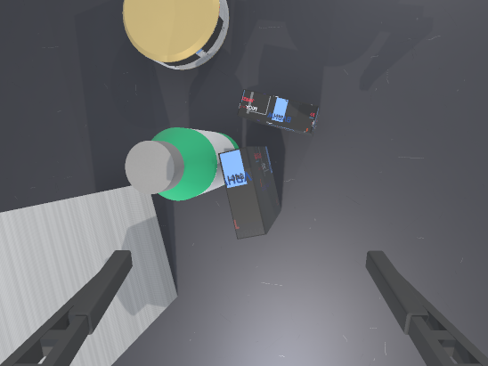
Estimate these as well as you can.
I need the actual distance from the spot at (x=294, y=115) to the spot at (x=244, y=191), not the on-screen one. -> 59 mm
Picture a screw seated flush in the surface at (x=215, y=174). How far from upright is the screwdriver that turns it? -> 90°
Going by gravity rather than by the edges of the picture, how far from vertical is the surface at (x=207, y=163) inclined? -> 25°
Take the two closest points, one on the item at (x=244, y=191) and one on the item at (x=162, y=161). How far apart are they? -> 4 mm
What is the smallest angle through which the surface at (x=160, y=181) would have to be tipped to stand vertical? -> 90°
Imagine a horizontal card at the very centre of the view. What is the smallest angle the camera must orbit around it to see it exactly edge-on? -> 75°
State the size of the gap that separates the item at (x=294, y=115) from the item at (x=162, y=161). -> 25 mm
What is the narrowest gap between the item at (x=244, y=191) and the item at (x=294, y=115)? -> 18 mm
